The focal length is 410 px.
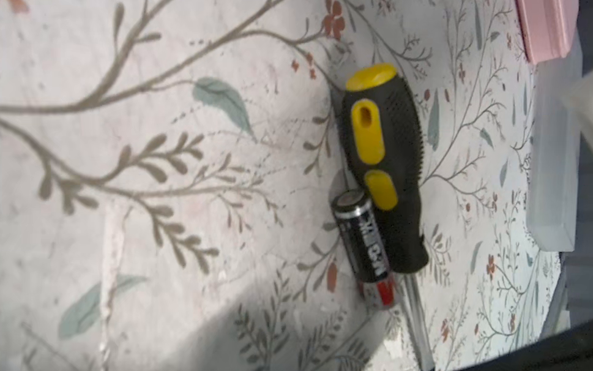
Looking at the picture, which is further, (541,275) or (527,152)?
(541,275)

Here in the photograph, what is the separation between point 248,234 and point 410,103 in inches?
2.97

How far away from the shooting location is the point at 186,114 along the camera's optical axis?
0.352 ft

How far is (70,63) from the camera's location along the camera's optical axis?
81 millimetres

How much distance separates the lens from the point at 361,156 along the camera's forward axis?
0.541 feet

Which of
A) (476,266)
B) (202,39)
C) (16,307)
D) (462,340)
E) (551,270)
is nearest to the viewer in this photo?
(16,307)

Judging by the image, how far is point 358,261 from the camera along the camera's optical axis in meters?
0.166

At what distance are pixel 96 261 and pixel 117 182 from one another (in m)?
0.017

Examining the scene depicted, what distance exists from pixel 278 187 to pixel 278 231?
0.044 ft

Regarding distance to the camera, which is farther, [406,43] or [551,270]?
[551,270]

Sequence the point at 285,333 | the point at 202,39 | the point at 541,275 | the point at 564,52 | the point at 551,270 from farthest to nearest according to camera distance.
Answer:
the point at 551,270
the point at 541,275
the point at 564,52
the point at 285,333
the point at 202,39

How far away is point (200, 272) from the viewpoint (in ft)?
0.352

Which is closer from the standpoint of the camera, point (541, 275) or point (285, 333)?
point (285, 333)

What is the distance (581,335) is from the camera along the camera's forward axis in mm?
134

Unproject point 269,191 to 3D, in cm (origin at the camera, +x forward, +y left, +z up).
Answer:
(13.4, 0.9, -0.2)

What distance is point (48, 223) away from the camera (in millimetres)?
74

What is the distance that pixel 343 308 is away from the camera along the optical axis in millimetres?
167

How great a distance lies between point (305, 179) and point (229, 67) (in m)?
0.047

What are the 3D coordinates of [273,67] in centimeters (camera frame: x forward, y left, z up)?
(14.0, 0.9, 3.5)

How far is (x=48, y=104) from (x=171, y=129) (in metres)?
0.032

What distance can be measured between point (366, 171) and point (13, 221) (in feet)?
0.412

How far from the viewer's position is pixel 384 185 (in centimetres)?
16.7

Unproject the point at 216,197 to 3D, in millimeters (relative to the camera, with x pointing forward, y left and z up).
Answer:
(114, 23, -3)
